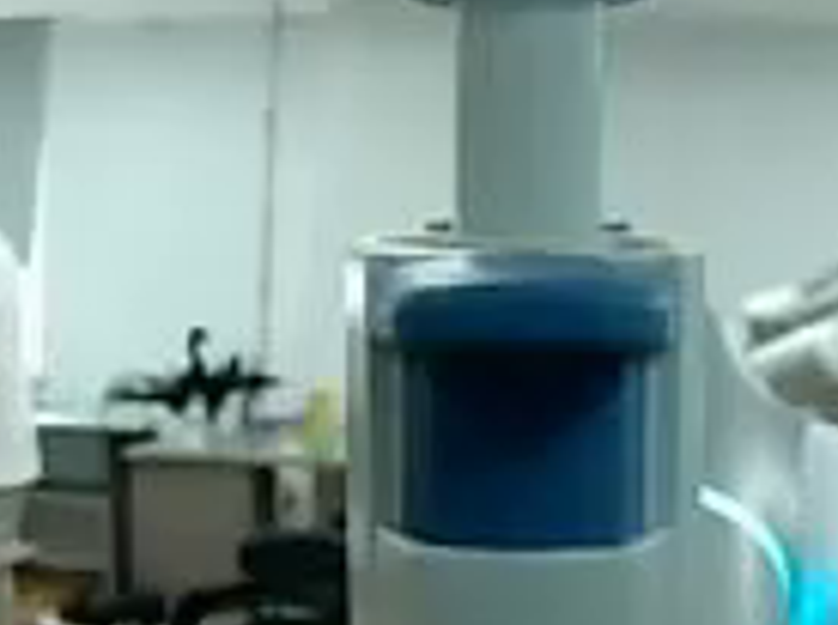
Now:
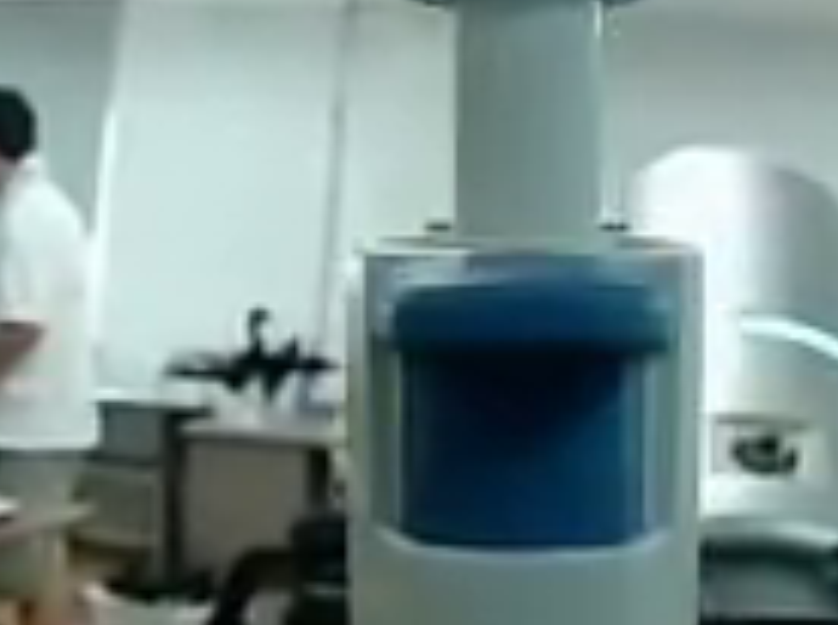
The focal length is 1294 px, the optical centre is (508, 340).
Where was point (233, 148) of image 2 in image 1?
[166, 168]
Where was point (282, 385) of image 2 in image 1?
[224, 404]
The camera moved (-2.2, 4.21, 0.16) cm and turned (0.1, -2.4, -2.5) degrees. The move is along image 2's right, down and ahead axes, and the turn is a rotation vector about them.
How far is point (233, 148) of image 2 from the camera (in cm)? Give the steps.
Same point in image 1: (166, 168)
Lens distortion: too large to triangulate
Depth: about 541.7 cm
